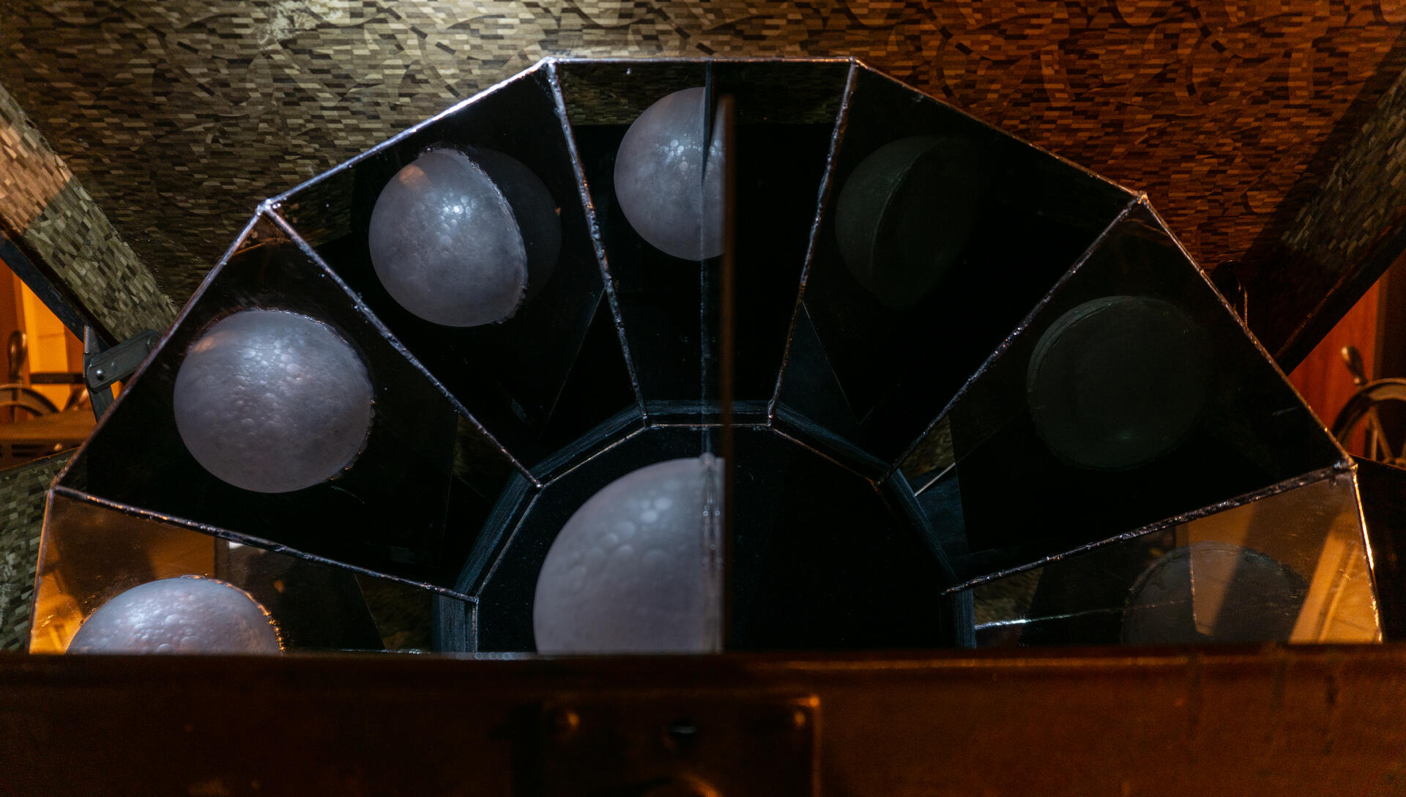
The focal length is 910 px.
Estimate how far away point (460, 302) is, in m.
0.39
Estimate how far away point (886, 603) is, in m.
0.40
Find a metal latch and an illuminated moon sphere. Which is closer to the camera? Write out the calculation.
Metal latch: at (111, 364), depth ≈ 42.6 cm
Illuminated moon sphere: at (177, 620), depth ≈ 34.7 cm
Compare the depths: 34.7 < 42.6
Closer to the camera: illuminated moon sphere
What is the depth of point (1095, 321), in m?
0.39
